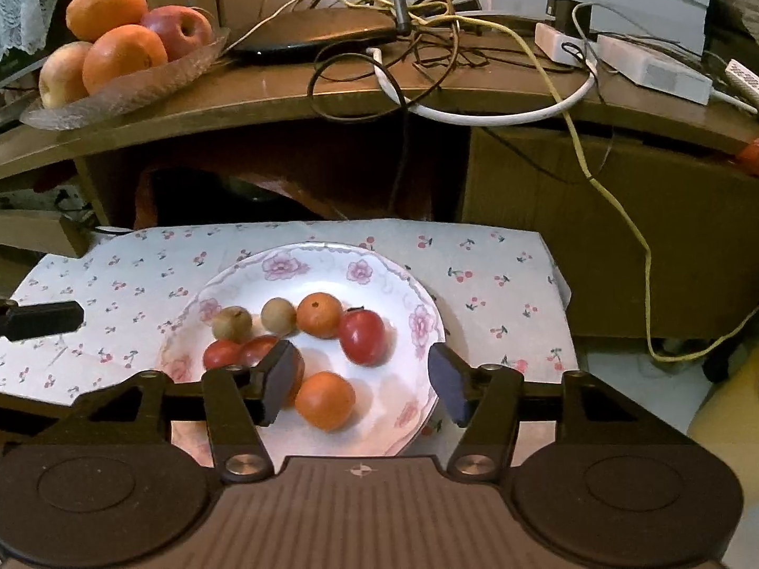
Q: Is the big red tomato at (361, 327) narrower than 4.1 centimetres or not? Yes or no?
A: yes
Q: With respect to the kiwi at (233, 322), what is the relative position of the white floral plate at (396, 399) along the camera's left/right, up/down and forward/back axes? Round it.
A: right: 11 centimetres; down: 4 centimetres; back: 4 centimetres
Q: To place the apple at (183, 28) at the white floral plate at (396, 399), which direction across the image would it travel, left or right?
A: right
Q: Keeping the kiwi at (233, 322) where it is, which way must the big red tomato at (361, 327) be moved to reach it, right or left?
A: left
